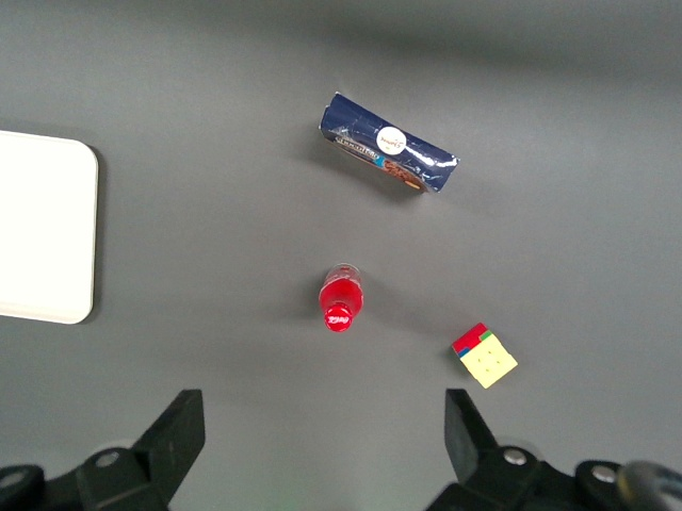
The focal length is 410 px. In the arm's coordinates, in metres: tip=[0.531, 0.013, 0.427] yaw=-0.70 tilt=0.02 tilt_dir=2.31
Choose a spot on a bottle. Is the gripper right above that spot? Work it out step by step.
Bottle: pixel (342, 290)
Going straight down, the gripper lands at: (346, 254)
Offset right in the picture ≈ -0.001 m
Offset up in the picture ≈ -0.022 m
Picture right, in the arm's axes = (cos(yaw), sin(yaw)) = (cos(-0.70), sin(-0.70)) = (0.765, -0.644)
Picture up, in the arm's axes = (-sin(yaw), cos(yaw)) = (0.644, 0.765)
Move = offset right × picture right + offset up × picture up = -0.001 × (0.765, -0.644) + (-0.022) × (0.644, 0.765) = (-0.015, -0.016) m
New position = tip + move = (0.531, 0.013) + (-0.015, -0.016) = (0.516, -0.003) m
Length of the move = √((-0.015)² + (-0.016)²) = 0.022 m
Lined up (within 0.02 m)? 0.022 ≥ 0.02, so no
